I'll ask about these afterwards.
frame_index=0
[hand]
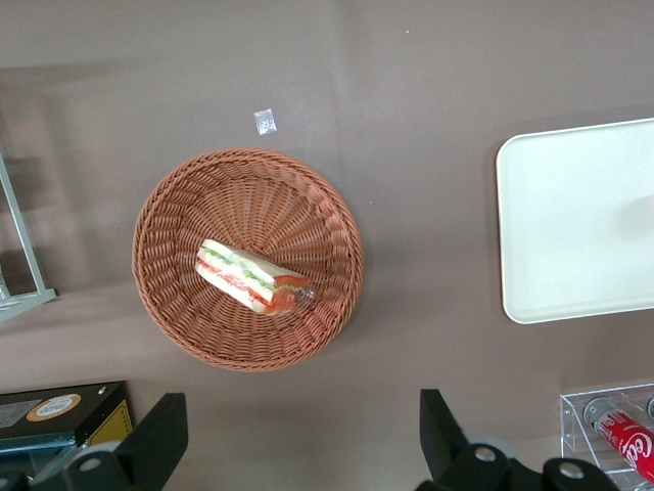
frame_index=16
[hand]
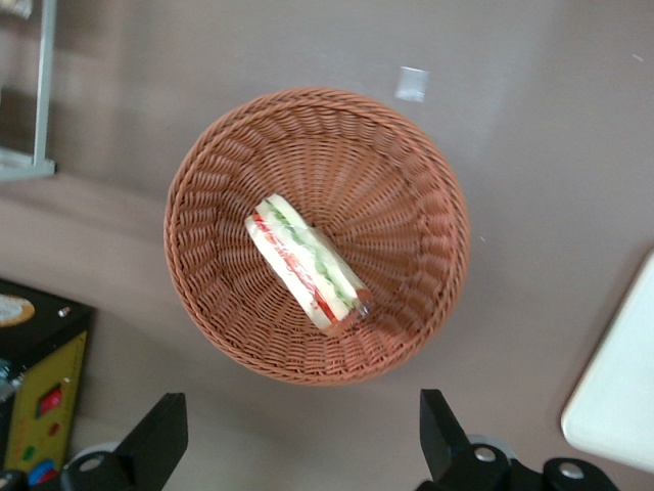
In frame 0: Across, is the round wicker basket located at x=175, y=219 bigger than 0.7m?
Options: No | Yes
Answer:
No
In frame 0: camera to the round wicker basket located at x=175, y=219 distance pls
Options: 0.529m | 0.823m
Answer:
0.529m
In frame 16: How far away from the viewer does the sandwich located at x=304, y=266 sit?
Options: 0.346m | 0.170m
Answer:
0.346m
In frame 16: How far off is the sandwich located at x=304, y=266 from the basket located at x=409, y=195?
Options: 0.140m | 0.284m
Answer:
0.140m
